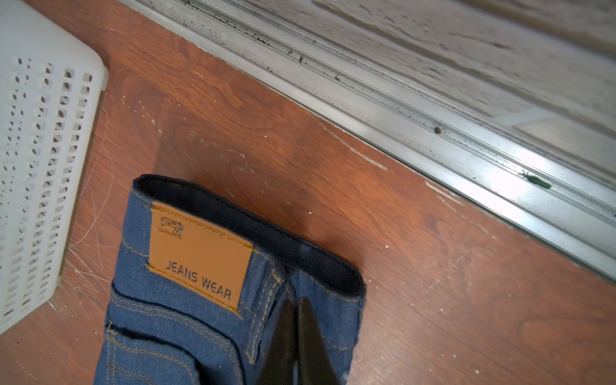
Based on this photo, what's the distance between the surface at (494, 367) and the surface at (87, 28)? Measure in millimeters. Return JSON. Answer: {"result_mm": 412}
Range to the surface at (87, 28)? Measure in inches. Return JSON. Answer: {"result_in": 8.0}
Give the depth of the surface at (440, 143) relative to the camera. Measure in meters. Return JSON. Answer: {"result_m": 0.132}
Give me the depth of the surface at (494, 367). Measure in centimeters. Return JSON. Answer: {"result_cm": 13.5}
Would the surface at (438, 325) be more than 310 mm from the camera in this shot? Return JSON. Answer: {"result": false}
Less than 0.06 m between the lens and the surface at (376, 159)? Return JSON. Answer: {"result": false}
